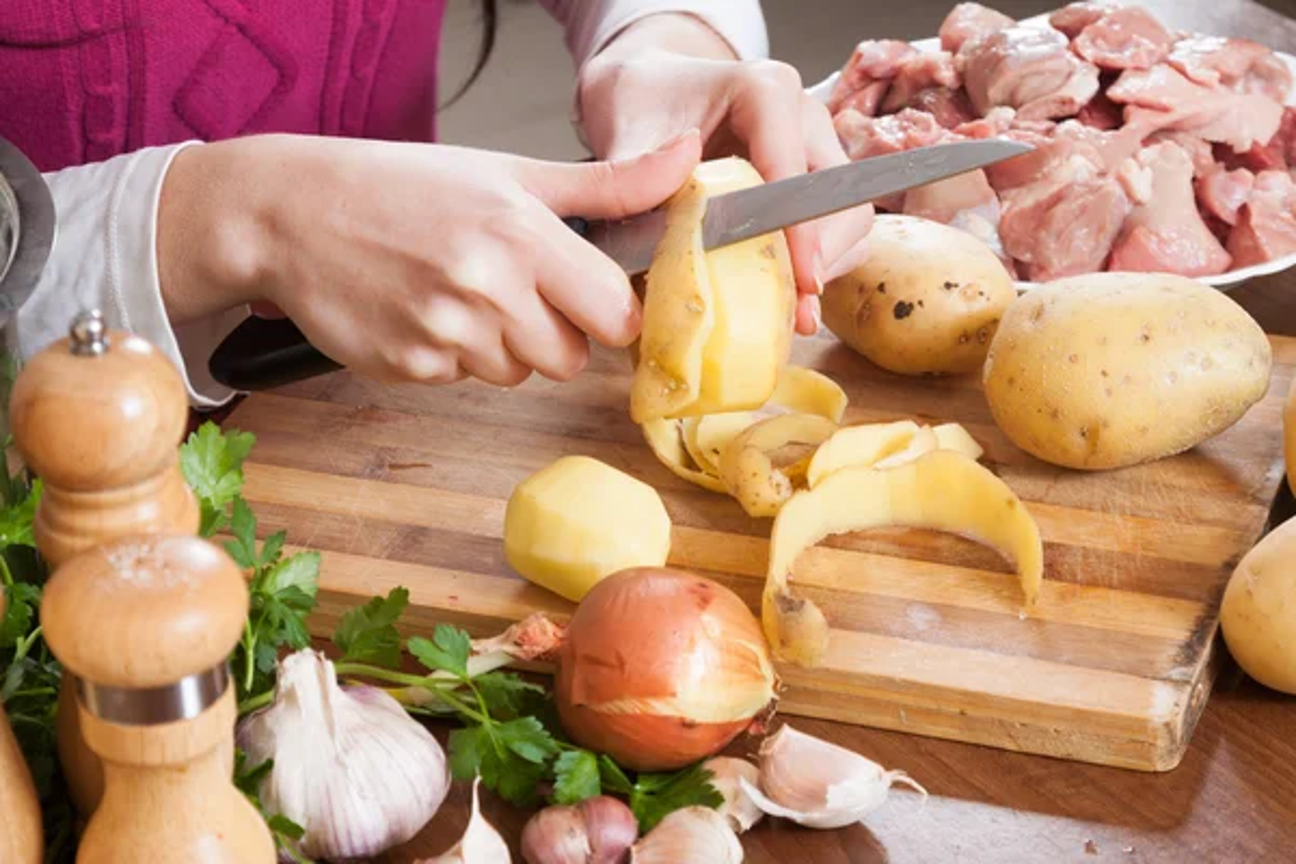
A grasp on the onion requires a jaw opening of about 2.6 inches.
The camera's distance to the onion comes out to 28.9 inches.
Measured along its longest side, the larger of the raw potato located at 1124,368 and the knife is the knife.
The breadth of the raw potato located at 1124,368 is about 2.8 inches.
